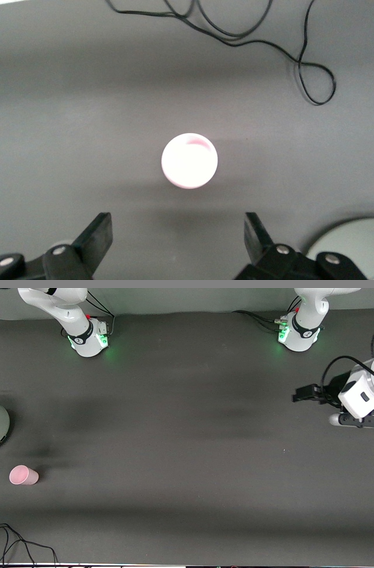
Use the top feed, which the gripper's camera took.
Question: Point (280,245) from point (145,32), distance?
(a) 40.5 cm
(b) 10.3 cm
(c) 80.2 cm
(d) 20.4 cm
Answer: (a)

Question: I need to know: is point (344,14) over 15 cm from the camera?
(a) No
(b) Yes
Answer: (b)

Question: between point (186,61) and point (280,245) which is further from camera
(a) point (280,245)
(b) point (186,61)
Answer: (b)

